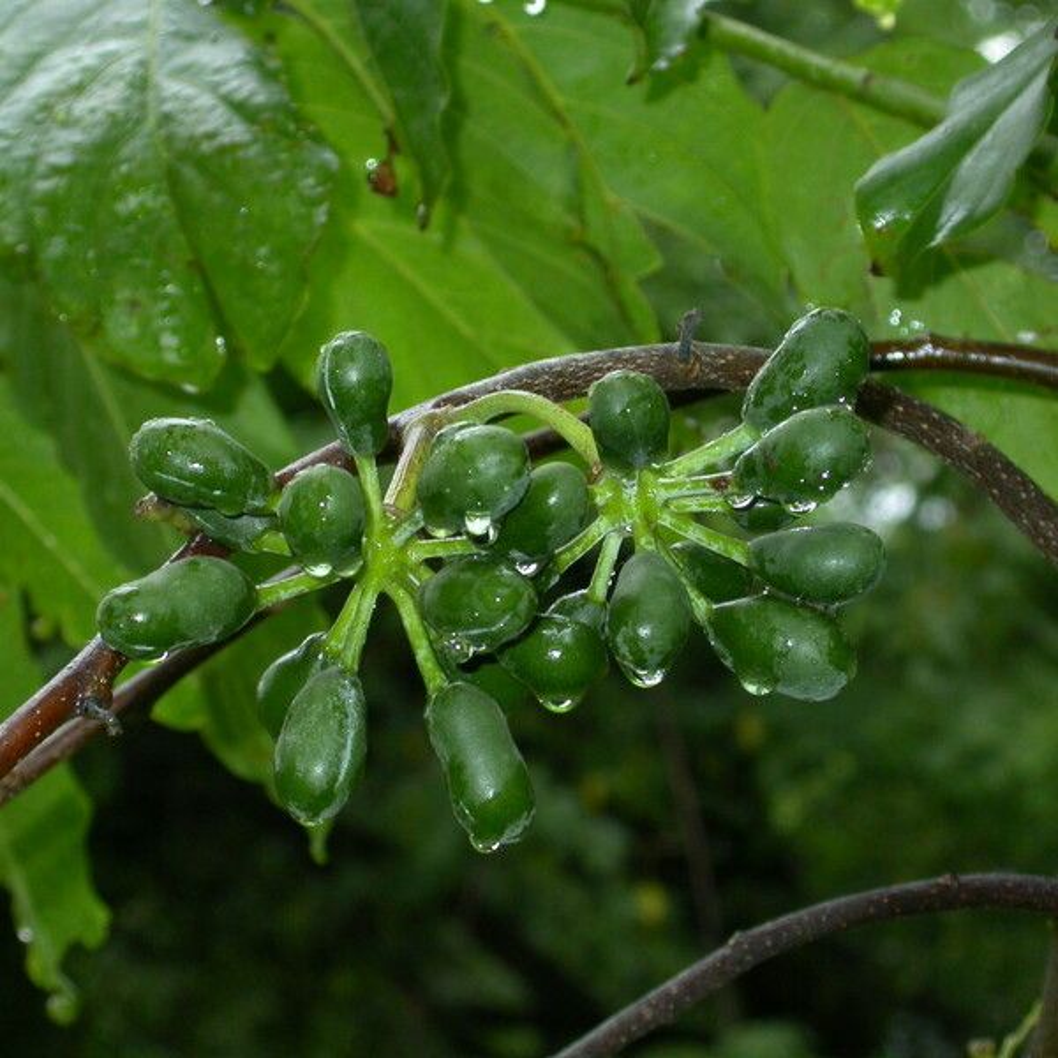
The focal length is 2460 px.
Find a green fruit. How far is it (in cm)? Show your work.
Position in the image: (480, 766)
Edges: (452, 685), (506, 843)
Span in pixels = sqrt((506 - 452)^2 + (843 - 685)^2) = 167 px
Actual span: about 1.9 cm
Depth = focal length * actual span / span in pixels = 2460 * 1.9 / 167 = 28.0 cm
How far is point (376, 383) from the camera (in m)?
0.281
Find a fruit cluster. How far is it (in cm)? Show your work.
Position in the image: (517, 559)
Edges: (99, 623), (871, 533)
Span in pixels = sqrt((871 - 99)^2 + (623 - 533)^2) = 777 px
Actual span: about 8.8 cm
Depth = focal length * actual span / span in pixels = 2460 * 8.8 / 777 = 27.9 cm
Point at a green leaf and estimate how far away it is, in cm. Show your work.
Position in the image: (960, 157)
Edges: (873, 254), (1057, 23)
Span in pixels = sqrt((1057 - 873)^2 + (254 - 23)^2) = 295 px
Actual span: about 4.3 cm
Depth = focal length * actual span / span in pixels = 2460 * 4.3 / 295 = 35.9 cm
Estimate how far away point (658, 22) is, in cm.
40.0
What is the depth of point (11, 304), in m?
0.469
